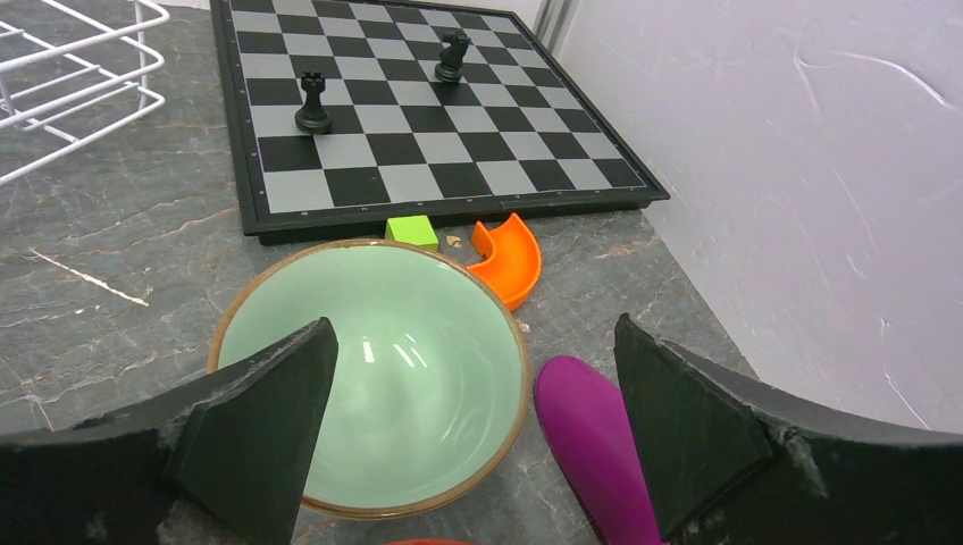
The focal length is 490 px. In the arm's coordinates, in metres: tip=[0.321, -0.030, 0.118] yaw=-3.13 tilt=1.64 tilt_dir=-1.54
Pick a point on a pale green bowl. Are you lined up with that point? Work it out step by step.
Pale green bowl: pixel (426, 411)
Going straight down, the gripper lands at: (436, 423)
Gap right in the picture ≈ -0.004 m
Gap up in the picture ≈ 0.007 m
Picture right, in the arm's axes = (cos(yaw), sin(yaw)) = (cos(-3.13), sin(-3.13)) = (-1.000, -0.012)
Picture up, in the arm's axes = (-sin(yaw), cos(yaw)) = (0.012, -1.000)
Move = gap right × picture right + gap up × picture up = -0.004 × (-1.000, -0.012) + 0.007 × (0.012, -1.000) = (0.004, -0.007) m
New position = tip + move = (0.321, -0.030) + (0.004, -0.007) = (0.325, -0.037) m
Length of the move = √(0.004² + (-0.007)²) = 0.008 m
Lined up (within 0.02 m)? 0.008 < 0.02, so yes
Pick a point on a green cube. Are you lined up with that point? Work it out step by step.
Green cube: pixel (409, 229)
Going straight down, the gripper lands at: (436, 423)
Gap right in the picture ≈ -0.022 m
Gap up in the picture ≈ 0.128 m
Picture right, in the arm's axes = (cos(yaw), sin(yaw)) = (cos(-3.13), sin(-3.13)) = (-1.000, -0.012)
Picture up, in the arm's axes = (-sin(yaw), cos(yaw)) = (0.012, -1.000)
Move = gap right × picture right + gap up × picture up = -0.022 × (-1.000, -0.012) + 0.128 × (0.012, -1.000) = (0.024, -0.128) m
New position = tip + move = (0.321, -0.030) + (0.024, -0.128) = (0.345, -0.158) m
Length of the move = √(0.024² + (-0.128)²) = 0.130 m
Lined up (within 0.02 m)? 0.130 ≥ 0.02, so no
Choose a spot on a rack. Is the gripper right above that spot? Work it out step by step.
Rack: pixel (111, 82)
Going straight down, the gripper lands at: (436, 423)
Gap right in the picture ≈ -0.225 m
Gap up in the picture ≈ 0.218 m
Picture right, in the arm's axes = (cos(yaw), sin(yaw)) = (cos(-3.13), sin(-3.13)) = (-1.000, -0.012)
Picture up, in the arm's axes = (-sin(yaw), cos(yaw)) = (0.012, -1.000)
Move = gap right × picture right + gap up × picture up = -0.225 × (-1.000, -0.012) + 0.218 × (0.012, -1.000) = (0.228, -0.215) m
New position = tip + move = (0.321, -0.030) + (0.228, -0.215) = (0.549, -0.245) m
Length of the move = √(0.228² + (-0.215)²) = 0.313 m
Lined up (within 0.02 m)? 0.313 ≥ 0.02, so no
